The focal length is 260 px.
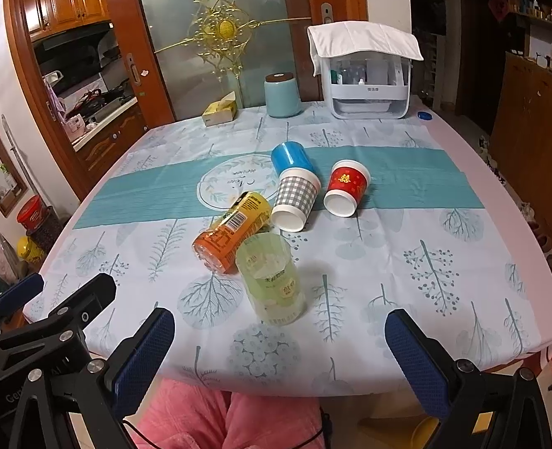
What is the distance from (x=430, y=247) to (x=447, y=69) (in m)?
3.79

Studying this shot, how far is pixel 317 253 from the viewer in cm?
40.9

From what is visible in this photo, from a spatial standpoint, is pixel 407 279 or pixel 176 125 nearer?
pixel 407 279

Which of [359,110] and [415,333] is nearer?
[415,333]

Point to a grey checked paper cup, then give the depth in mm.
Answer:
(295, 199), 420 mm

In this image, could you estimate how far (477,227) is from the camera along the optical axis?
388mm

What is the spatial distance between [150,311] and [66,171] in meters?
1.52

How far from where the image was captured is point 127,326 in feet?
1.17

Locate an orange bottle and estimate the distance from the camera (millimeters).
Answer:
[233, 230], 391 millimeters

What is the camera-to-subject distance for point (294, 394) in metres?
0.27

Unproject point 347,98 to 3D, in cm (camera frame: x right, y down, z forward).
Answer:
(21.9, -39.5, 70.3)

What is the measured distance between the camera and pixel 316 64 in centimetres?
76.3

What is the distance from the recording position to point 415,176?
1.696 feet

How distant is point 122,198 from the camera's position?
25.49 inches

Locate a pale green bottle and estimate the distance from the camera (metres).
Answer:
(271, 282), 0.259 metres

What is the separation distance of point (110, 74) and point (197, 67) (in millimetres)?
2109

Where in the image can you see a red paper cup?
[346, 188]

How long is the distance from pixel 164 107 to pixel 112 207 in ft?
2.06

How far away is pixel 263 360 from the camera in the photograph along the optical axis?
11.69 inches

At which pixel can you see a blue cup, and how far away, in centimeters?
[293, 158], 51.1 centimeters

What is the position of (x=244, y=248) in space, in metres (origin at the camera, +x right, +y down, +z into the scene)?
(-0.035, 0.027, 0.283)

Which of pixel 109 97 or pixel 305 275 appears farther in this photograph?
pixel 109 97
